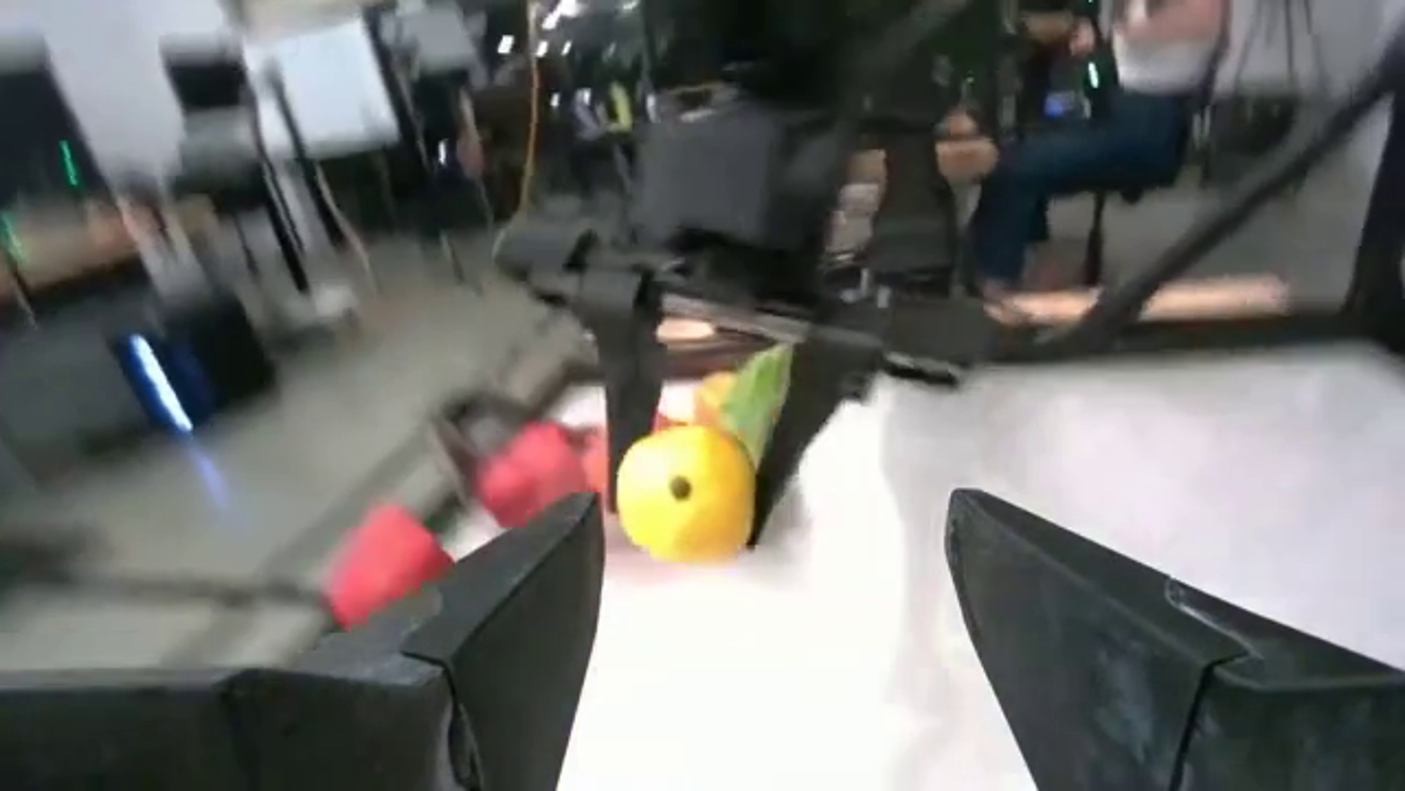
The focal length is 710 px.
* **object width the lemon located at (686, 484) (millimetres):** 47
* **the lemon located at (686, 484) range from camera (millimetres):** 241
